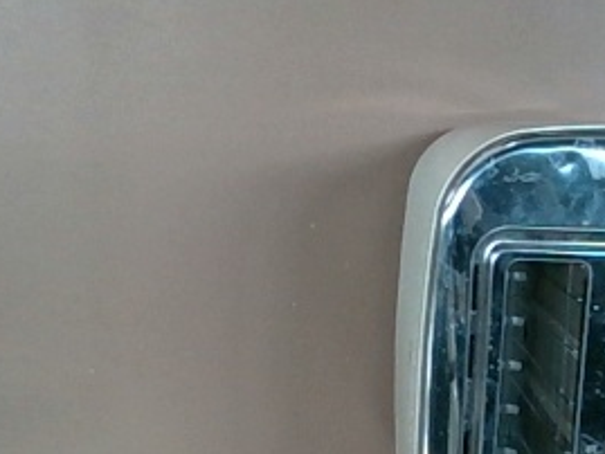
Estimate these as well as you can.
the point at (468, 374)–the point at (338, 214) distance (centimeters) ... 19.3
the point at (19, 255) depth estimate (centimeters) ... 56.9
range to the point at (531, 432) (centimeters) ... 47.1
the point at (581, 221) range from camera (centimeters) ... 37.1
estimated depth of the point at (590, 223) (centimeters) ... 37.1
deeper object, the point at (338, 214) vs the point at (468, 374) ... point at (338, 214)
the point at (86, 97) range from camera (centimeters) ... 55.4
